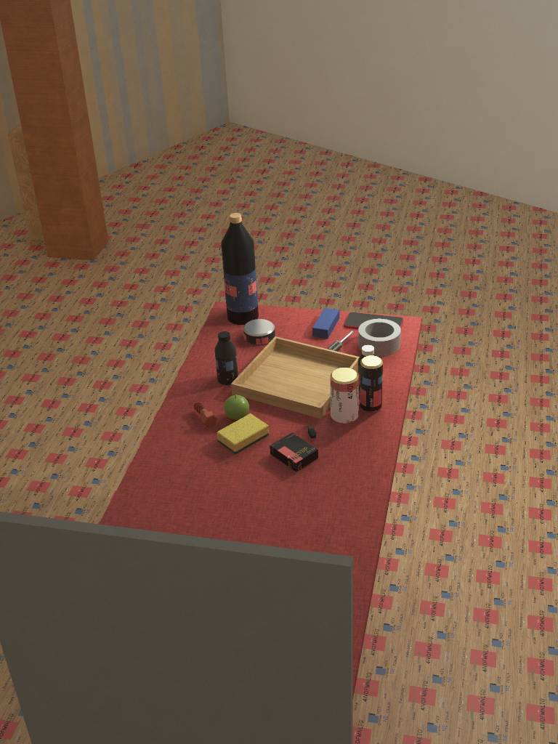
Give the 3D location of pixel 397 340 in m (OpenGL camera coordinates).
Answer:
(0.307, 0.082, -2.515)

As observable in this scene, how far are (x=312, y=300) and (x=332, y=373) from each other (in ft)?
6.78

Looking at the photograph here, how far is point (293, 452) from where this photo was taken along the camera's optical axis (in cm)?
217.2

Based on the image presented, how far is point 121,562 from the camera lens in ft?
4.87

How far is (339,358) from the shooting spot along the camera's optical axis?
2.49 meters

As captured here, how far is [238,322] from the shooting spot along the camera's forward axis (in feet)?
8.77

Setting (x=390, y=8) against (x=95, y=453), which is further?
(x=390, y=8)

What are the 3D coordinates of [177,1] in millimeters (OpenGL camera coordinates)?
(-577, 2108, -5507)

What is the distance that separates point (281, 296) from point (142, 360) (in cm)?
74.1

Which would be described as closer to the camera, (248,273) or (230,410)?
(230,410)

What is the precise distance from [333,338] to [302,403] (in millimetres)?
345

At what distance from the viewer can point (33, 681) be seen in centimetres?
171.9

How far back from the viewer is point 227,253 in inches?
100.89

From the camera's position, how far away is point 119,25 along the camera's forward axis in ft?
17.24

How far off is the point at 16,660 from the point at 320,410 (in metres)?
0.92

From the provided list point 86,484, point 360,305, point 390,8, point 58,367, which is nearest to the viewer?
point 86,484

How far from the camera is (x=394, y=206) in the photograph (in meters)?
5.05
